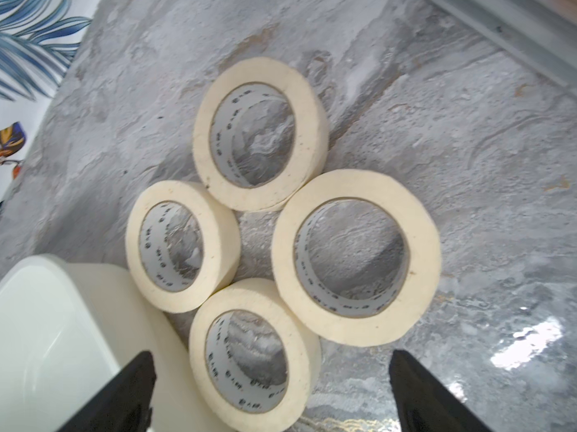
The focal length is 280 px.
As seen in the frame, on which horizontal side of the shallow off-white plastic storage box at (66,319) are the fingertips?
right
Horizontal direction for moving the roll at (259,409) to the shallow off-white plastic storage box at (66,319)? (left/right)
left
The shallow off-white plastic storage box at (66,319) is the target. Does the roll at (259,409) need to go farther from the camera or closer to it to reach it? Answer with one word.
farther
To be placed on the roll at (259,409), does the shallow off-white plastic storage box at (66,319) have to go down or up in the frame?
down
